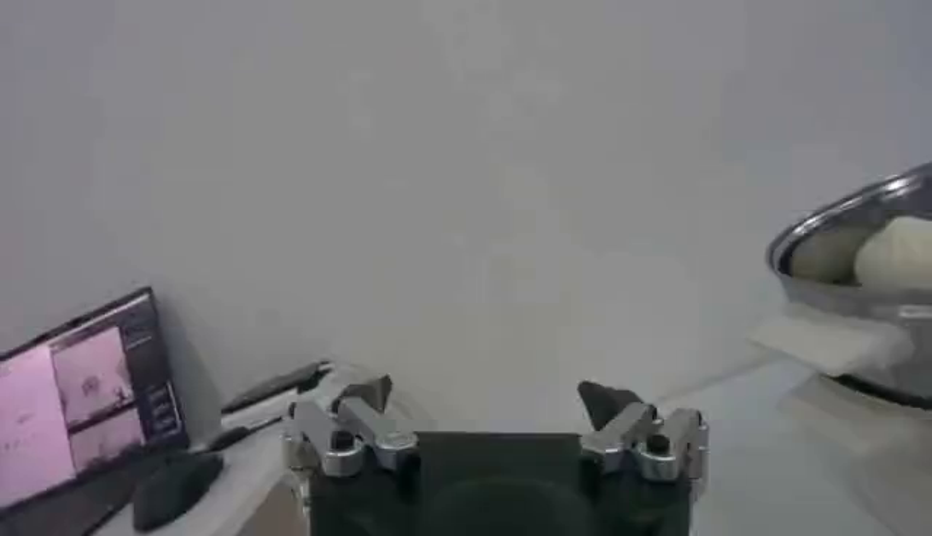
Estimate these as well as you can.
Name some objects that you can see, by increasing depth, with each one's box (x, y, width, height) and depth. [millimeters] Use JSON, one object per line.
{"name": "white round object", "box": [855, 217, 77, 73], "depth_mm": 377}
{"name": "silver metal bowl", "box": [766, 163, 166, 245], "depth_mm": 423}
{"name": "black computer mouse", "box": [133, 453, 91, 79], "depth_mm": 470}
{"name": "laptop", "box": [0, 288, 189, 248], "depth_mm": 741}

